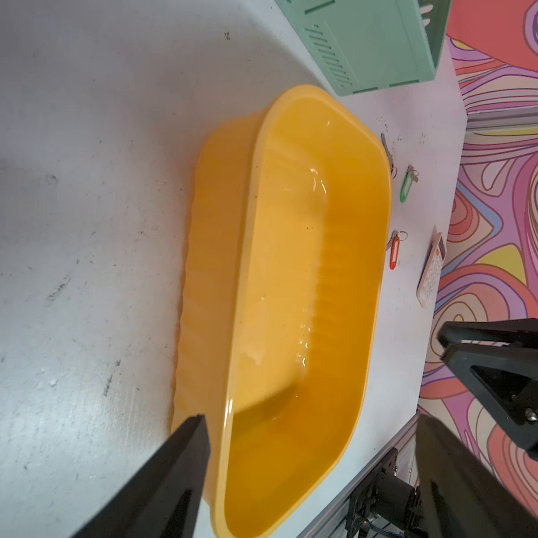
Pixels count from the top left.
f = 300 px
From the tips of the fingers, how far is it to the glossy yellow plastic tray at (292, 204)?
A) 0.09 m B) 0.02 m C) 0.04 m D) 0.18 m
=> D) 0.18 m
